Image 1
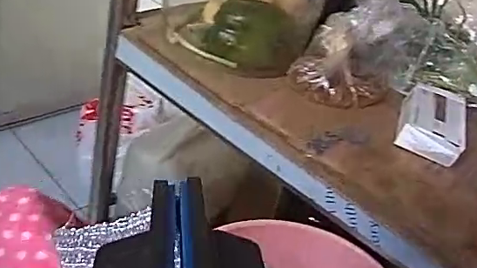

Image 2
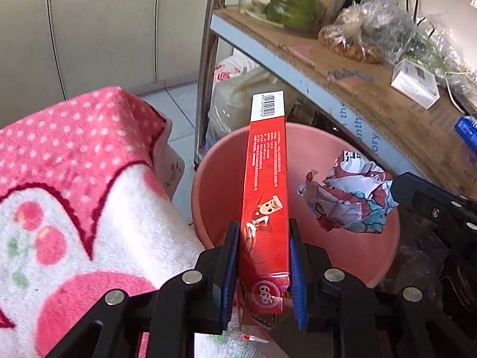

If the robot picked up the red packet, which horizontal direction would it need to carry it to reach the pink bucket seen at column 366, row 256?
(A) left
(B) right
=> (B)
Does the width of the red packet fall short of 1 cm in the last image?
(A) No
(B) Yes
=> (A)
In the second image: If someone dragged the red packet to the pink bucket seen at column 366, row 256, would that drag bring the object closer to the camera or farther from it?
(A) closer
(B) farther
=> (B)
